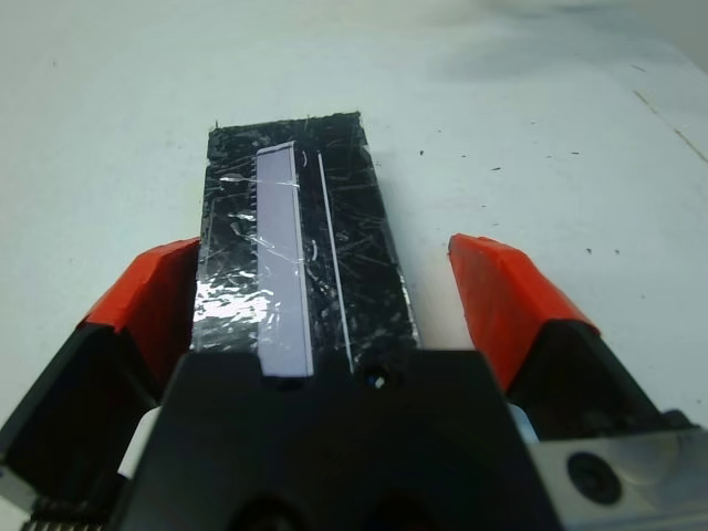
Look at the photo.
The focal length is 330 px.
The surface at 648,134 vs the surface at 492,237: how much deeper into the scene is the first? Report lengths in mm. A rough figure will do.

23mm

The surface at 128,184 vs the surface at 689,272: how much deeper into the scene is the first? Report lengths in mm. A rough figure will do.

36mm

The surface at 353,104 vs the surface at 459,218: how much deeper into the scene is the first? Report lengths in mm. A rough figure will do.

36mm

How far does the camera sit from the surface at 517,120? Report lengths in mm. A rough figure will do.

154mm

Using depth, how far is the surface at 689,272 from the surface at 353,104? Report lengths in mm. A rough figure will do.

151mm

